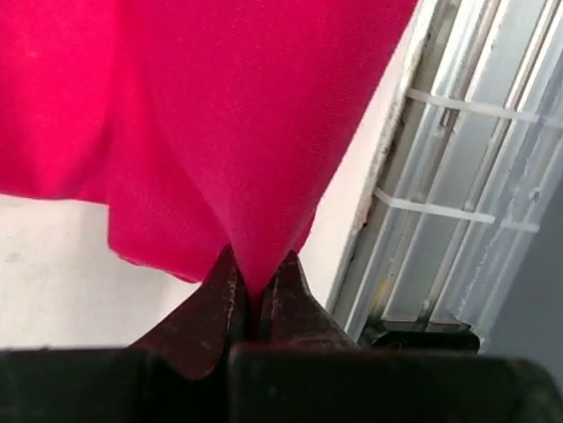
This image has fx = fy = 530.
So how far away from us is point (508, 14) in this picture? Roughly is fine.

around 22 cm

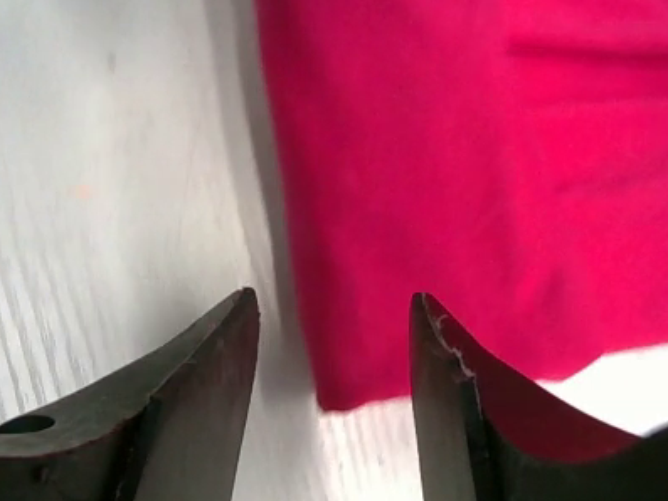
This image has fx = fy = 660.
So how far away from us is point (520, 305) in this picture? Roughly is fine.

around 19 cm

